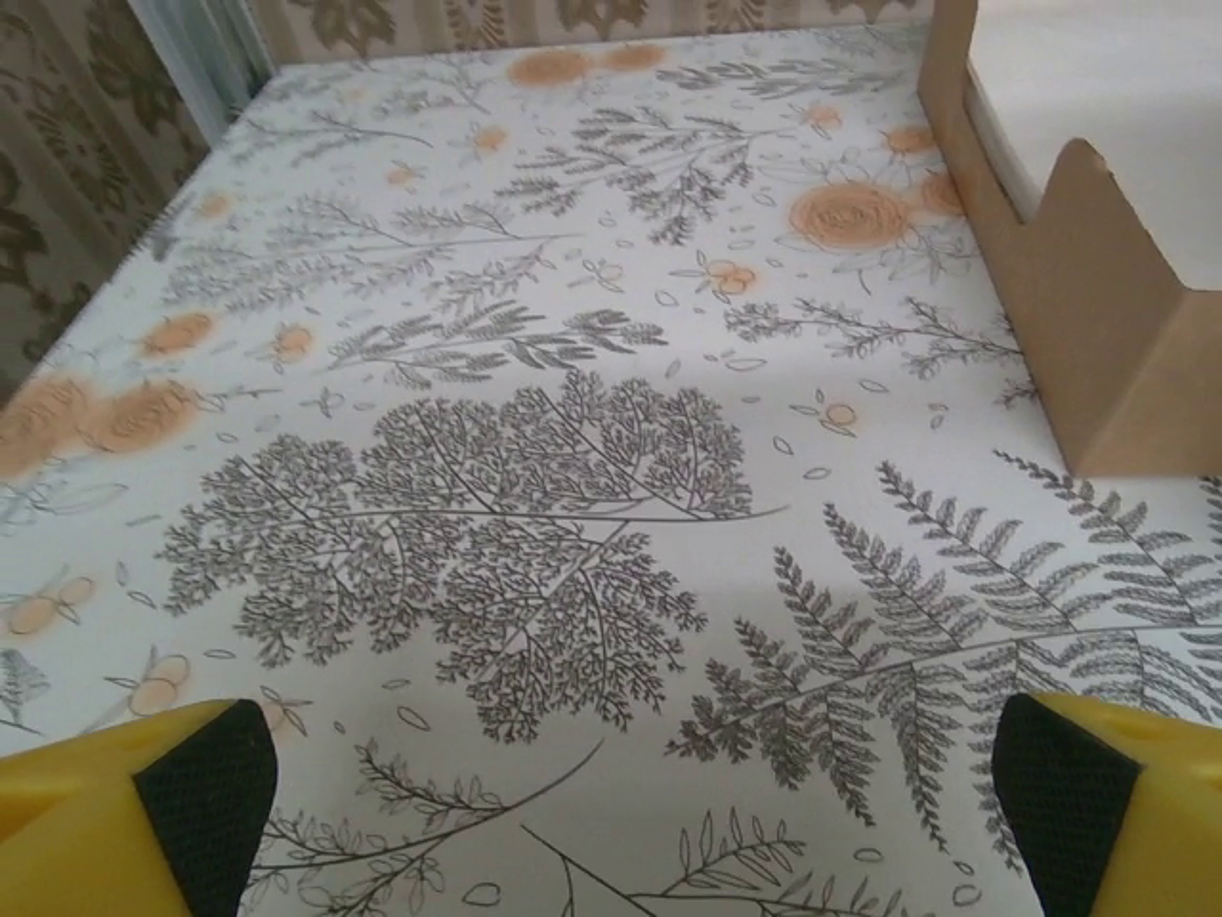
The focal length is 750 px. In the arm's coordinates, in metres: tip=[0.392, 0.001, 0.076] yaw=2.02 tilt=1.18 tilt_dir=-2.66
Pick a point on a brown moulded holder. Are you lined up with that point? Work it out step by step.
Brown moulded holder: pixel (1121, 344)
Spot straight below the gripper: (662, 855)
Error right in the image: about 0.105 m
Error up in the image: about 0.086 m
Image right, in the arm's axes = (cos(yaw), sin(yaw)) = (cos(2.02), sin(2.02)) = (-0.434, 0.901)
Image up, in the arm's axes = (-sin(yaw), cos(yaw)) = (-0.901, -0.434)
Move = error right * image right + error up * image up = 0.105 * (-0.434, 0.901) + 0.086 * (-0.901, -0.434) = (-0.123, 0.057) m
Goal = tip + move = (0.392, 0.001) + (-0.123, 0.057) = (0.269, 0.058) m
Length of the move = sqrt((-0.123)^2 + 0.057^2) = 0.136 m
Lined up (within 0.02 m)? 0.136 >= 0.02, so no
